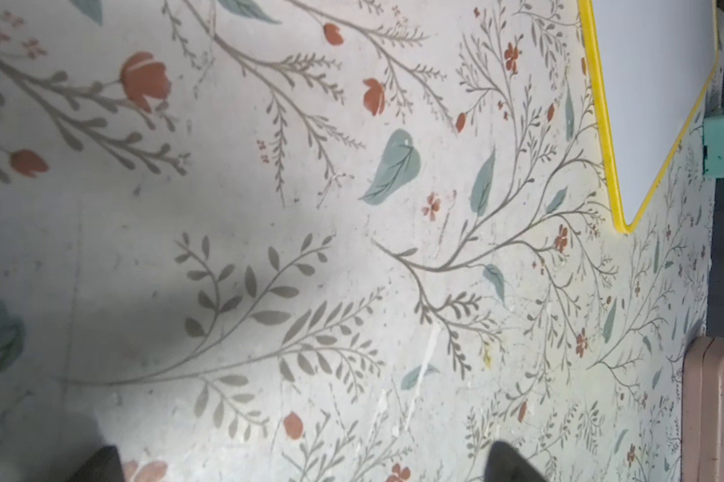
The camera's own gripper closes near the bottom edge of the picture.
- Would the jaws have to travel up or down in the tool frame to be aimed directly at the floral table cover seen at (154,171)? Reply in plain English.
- To aim directly at the floral table cover seen at (154,171), the end effector must shift, in its own frame, up.
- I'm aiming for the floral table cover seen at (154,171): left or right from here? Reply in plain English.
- In this image, the floral table cover sits on the gripper's left.
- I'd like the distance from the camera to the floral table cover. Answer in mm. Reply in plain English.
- The photo places the floral table cover at a depth of 100 millimetres.
